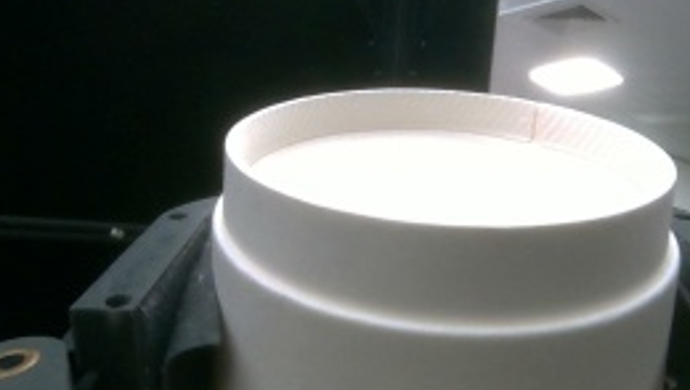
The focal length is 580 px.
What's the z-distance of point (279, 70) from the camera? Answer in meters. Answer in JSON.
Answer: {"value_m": 1.409}
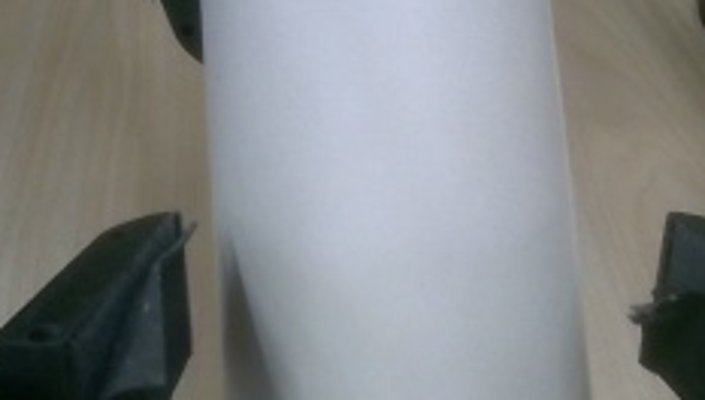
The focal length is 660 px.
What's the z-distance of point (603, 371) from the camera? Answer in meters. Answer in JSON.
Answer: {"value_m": 0.175}
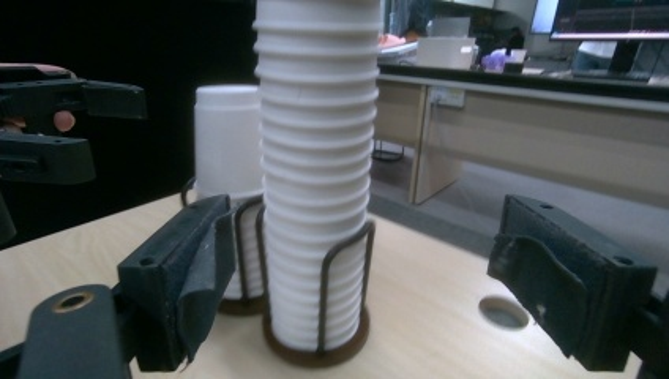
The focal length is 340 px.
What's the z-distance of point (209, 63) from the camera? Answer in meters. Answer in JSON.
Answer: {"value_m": 1.373}
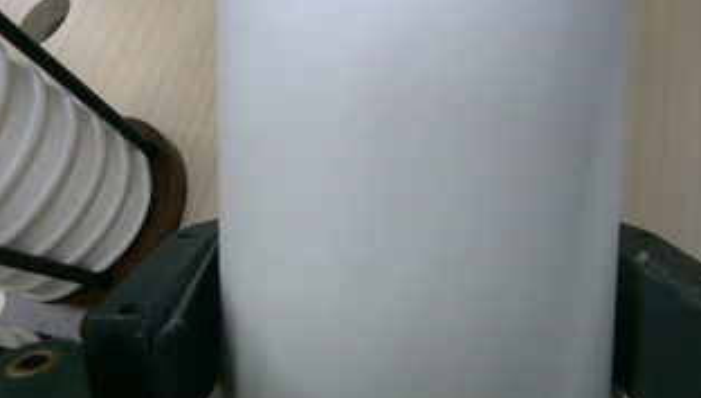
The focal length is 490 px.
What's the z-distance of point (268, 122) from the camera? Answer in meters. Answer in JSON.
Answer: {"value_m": 0.065}
